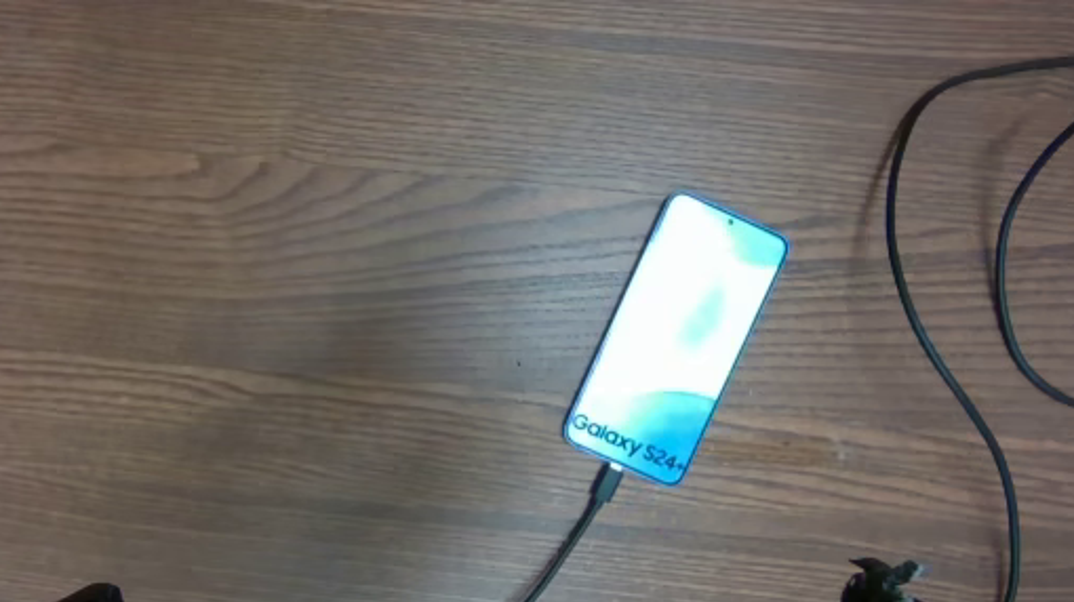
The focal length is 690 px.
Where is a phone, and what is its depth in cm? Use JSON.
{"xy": [702, 281], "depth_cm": 39.0}
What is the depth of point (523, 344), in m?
0.400
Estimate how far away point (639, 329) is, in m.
0.392
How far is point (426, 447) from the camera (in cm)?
40.3
